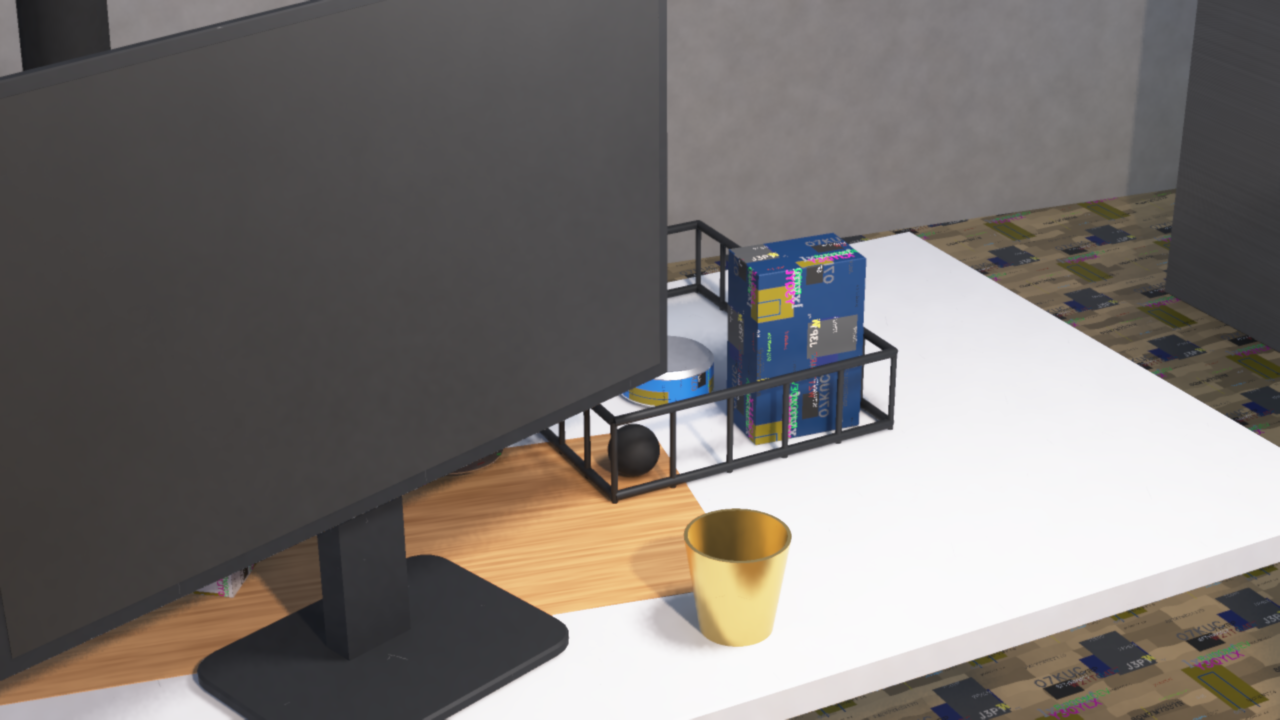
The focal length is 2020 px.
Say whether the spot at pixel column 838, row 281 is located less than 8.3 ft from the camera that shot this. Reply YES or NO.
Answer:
YES
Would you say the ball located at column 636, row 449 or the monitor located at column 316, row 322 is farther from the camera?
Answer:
Probably the ball.
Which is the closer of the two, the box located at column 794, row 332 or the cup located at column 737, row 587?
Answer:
The cup is closer to the camera.
